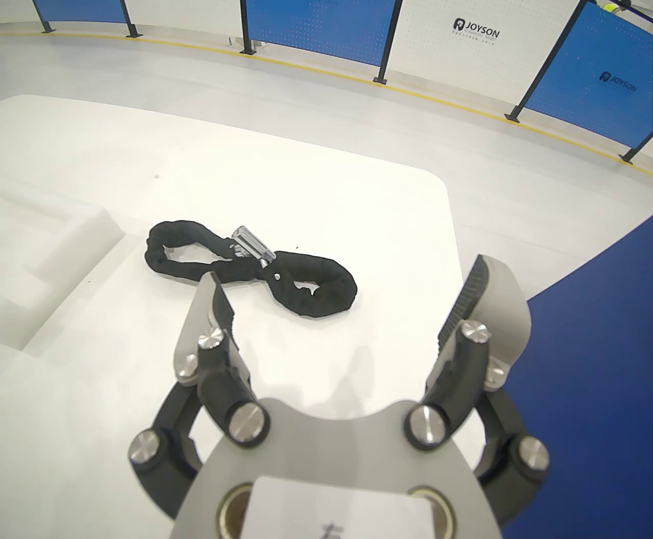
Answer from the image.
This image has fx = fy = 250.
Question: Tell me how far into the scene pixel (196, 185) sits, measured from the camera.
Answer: Approx. 36.7 cm.

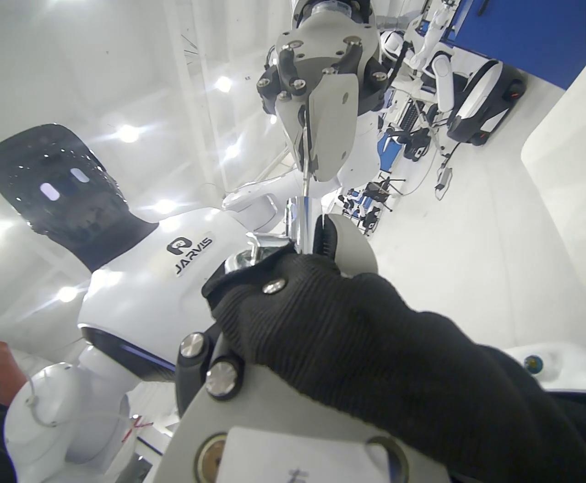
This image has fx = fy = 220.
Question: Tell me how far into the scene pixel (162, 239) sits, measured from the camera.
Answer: Approx. 34.7 cm.

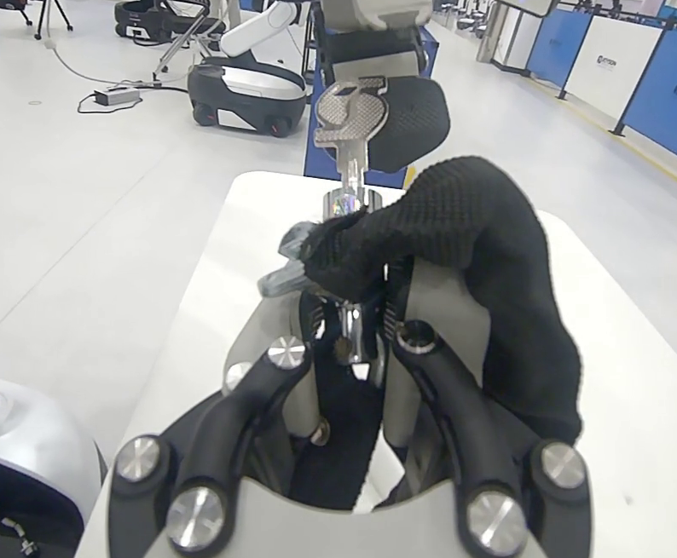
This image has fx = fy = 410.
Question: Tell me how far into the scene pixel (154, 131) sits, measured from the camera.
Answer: Approx. 242.3 cm.

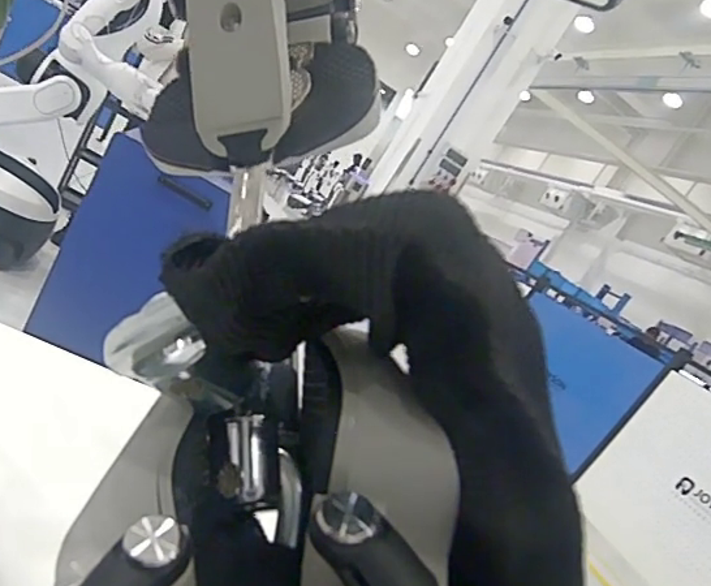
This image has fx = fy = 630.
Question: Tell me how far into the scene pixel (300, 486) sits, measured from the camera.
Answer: Approx. 10.6 cm.

